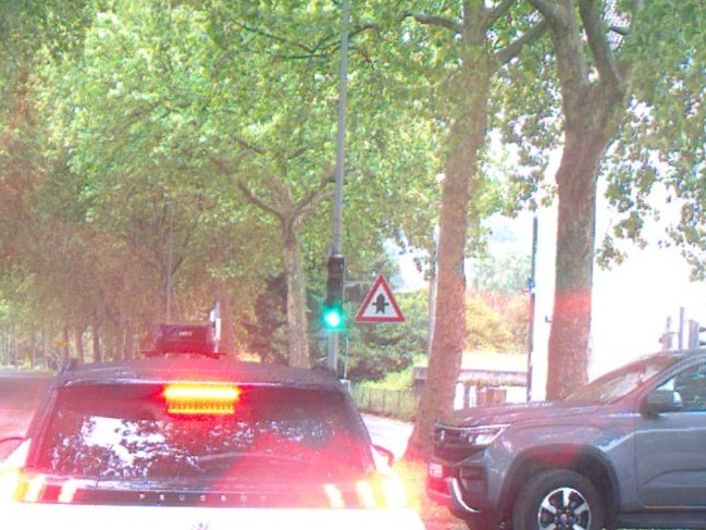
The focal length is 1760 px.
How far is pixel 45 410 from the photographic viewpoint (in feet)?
19.4

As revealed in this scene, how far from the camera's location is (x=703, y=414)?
15353 mm

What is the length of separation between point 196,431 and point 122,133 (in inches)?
1704

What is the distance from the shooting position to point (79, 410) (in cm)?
604

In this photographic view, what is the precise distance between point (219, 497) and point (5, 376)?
2.70 ft

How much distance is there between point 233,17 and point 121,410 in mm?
27086

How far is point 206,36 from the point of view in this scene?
35597 mm

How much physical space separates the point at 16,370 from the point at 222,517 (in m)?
0.86

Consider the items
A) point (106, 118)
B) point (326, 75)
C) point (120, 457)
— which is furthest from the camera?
point (106, 118)

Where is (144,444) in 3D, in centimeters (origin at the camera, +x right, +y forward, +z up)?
(-71, 595, -58)

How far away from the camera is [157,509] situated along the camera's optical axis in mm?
5880

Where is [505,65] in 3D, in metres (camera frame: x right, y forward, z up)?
(2.53, 29.95, 3.18)

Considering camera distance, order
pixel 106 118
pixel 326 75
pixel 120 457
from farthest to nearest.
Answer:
pixel 106 118 → pixel 326 75 → pixel 120 457

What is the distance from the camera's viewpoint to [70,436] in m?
5.91

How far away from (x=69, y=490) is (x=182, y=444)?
0.41m

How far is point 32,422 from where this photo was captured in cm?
588

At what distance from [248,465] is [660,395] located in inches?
382

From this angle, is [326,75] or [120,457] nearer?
[120,457]

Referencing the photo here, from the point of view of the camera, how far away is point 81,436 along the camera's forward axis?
5.98 m

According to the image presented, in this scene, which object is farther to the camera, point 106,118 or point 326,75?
point 106,118

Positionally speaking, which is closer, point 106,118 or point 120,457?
point 120,457

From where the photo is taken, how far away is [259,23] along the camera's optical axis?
32810mm

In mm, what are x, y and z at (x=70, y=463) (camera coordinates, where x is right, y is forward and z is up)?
(-962, 5903, -641)
